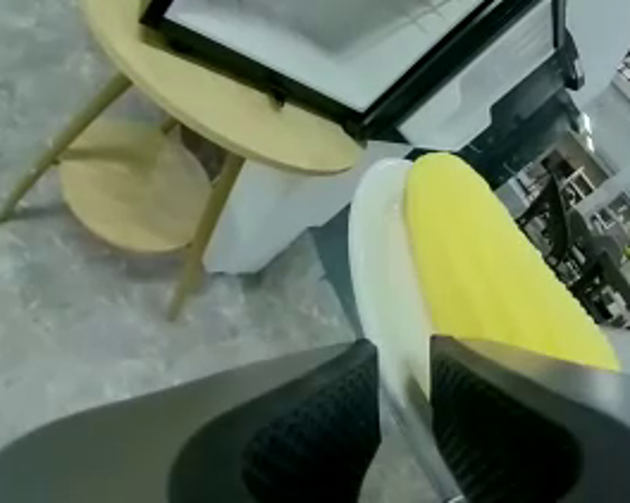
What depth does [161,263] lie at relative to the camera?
43.00 inches

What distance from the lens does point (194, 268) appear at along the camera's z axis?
2.915 feet

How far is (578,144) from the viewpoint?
4743 millimetres

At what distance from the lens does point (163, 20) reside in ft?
1.196

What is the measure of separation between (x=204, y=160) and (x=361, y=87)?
0.797 m

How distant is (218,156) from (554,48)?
1.084 meters

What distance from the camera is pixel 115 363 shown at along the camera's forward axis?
0.871 m

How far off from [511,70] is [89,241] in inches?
46.36

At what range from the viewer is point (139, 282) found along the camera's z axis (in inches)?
40.07

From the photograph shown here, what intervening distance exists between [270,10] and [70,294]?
0.810 m

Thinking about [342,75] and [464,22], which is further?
[342,75]

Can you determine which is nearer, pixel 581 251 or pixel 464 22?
pixel 464 22

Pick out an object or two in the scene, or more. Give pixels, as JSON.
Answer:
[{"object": "corn", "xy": [490, 272]}]

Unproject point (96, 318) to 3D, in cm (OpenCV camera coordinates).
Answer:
(-54.5, 18.1, 89.2)

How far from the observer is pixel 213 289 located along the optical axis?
3.861ft

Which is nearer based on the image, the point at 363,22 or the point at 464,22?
the point at 464,22

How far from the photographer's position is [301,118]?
568 mm

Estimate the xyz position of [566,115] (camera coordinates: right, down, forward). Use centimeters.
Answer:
(145.2, -75.2, 165.2)
